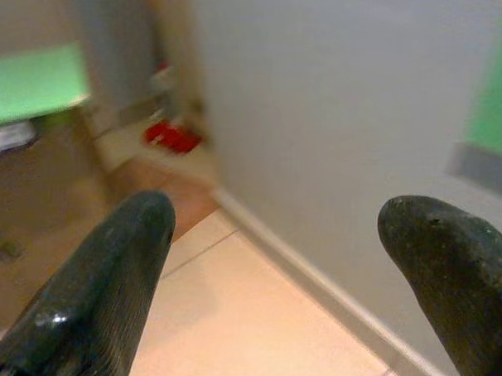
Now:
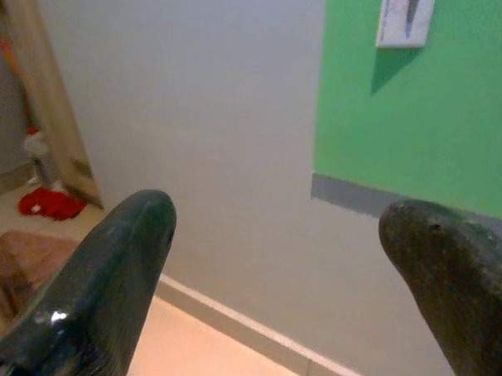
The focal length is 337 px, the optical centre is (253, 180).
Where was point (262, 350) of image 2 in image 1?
[346, 325]
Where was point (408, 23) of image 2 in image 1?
out of view
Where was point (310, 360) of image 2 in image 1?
[398, 352]
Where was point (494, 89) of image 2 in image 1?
out of view
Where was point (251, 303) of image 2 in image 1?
[344, 274]
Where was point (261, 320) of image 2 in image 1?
[352, 294]
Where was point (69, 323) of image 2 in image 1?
on the gripper
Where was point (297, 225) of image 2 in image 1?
hidden
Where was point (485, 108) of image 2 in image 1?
out of view
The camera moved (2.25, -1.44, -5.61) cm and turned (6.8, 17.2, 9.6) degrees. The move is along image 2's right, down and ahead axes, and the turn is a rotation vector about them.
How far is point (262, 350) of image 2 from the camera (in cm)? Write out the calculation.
In image 1: (346, 325)
Lens distortion: small
With the camera's turn undone = (346, 325) rotated by (-6.8, -17.2, -9.6) degrees = (271, 357)
Shift in x = 271 - 262 = 9 px, too small to triangulate
Estimated depth ~ 82.4 cm
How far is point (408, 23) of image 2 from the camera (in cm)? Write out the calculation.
In image 1: out of view, so can't triangulate
Estimated depth ~ 33.9 cm
